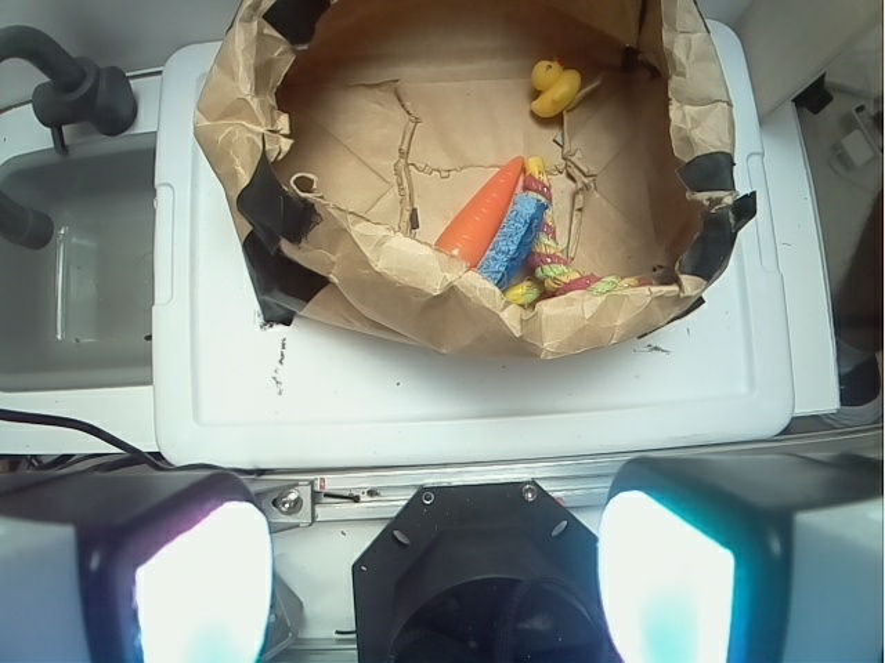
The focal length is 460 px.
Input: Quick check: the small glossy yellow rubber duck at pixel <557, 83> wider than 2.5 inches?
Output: nope
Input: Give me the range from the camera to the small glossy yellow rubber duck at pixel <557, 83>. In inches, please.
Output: ~11.2 inches
